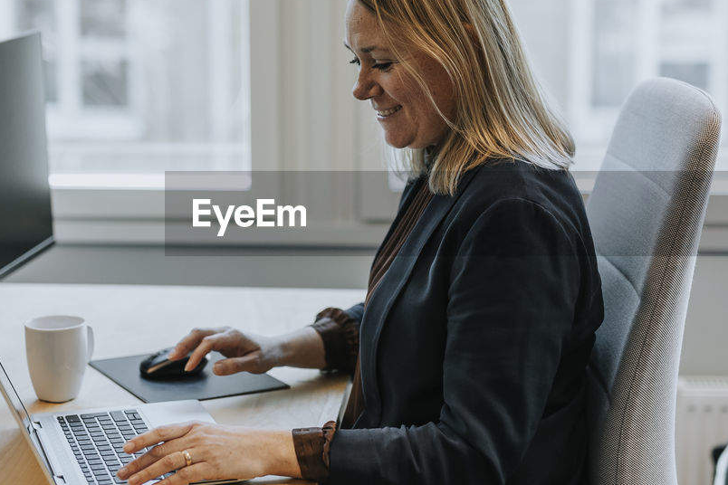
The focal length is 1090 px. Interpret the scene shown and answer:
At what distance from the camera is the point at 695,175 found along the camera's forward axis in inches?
43.1

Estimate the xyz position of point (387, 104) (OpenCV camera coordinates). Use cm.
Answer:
(3, -17, 131)

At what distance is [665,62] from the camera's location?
2138 millimetres

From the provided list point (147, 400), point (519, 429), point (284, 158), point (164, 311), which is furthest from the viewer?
point (284, 158)

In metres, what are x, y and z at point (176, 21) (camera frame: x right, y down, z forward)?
(-0.37, -0.44, 2.15)

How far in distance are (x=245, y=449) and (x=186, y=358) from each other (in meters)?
0.35

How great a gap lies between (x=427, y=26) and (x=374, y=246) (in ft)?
3.00

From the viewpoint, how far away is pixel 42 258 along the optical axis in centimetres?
216

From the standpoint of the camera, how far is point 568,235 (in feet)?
3.61

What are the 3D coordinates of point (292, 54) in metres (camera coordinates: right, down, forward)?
(-0.14, -0.36, 2.05)

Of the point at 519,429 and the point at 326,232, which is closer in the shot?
the point at 519,429

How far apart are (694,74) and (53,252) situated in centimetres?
131

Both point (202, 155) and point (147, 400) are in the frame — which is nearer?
point (147, 400)

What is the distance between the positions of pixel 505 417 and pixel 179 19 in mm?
1342

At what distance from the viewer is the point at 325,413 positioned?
132 cm

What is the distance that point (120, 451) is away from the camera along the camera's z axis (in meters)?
1.15

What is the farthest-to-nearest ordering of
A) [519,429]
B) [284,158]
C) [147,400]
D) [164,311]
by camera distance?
[284,158]
[164,311]
[147,400]
[519,429]

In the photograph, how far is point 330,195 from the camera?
2.09 m

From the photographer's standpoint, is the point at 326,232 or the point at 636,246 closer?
the point at 636,246

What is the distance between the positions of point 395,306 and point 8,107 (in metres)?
0.70

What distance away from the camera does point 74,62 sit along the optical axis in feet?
7.24

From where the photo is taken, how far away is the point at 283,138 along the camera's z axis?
2086 millimetres

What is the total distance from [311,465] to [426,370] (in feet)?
0.54
